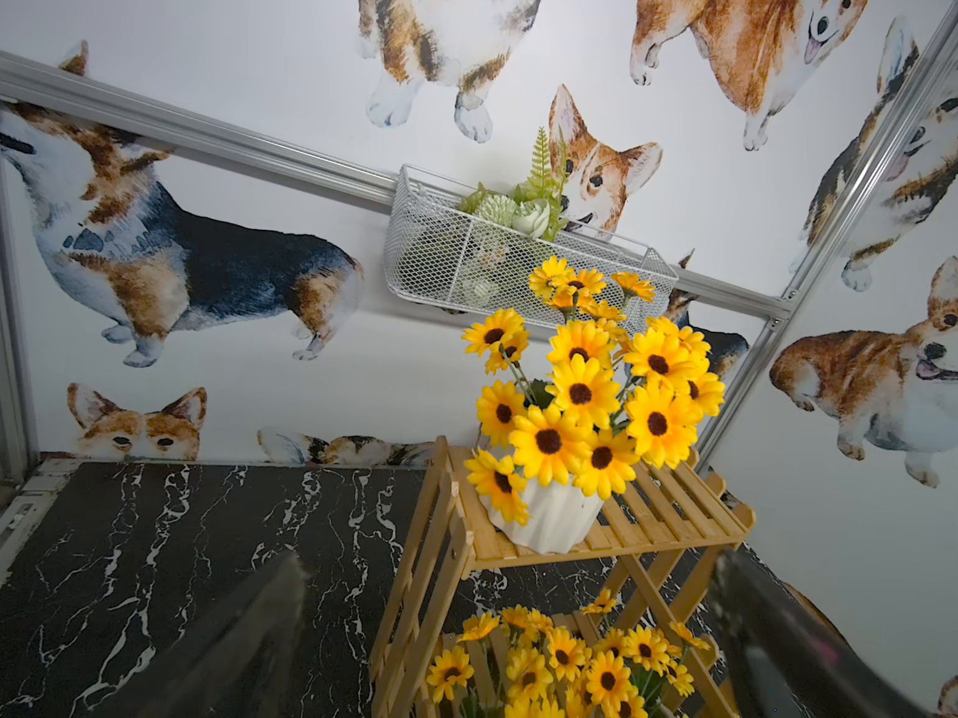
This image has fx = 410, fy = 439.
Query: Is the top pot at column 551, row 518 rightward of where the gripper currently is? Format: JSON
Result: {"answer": true}
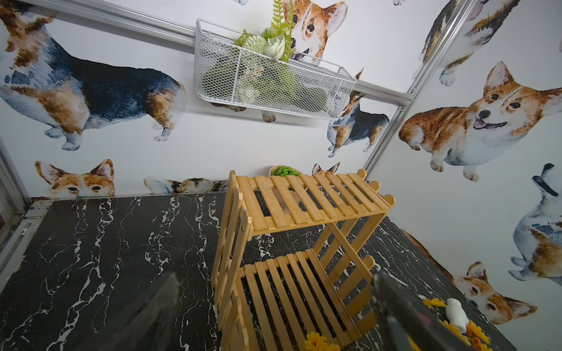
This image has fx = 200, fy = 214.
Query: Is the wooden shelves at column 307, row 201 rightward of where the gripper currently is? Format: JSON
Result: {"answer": true}
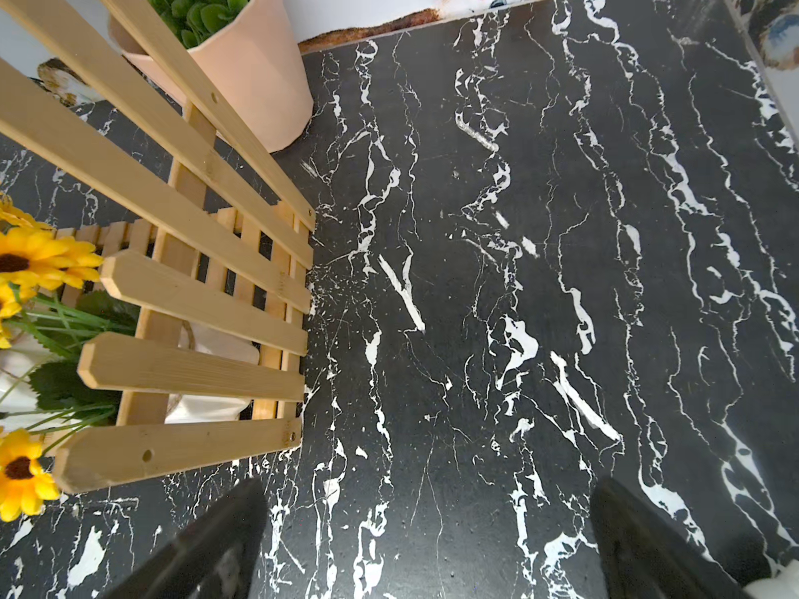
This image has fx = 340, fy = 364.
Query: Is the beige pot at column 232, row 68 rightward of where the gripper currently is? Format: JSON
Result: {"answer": false}
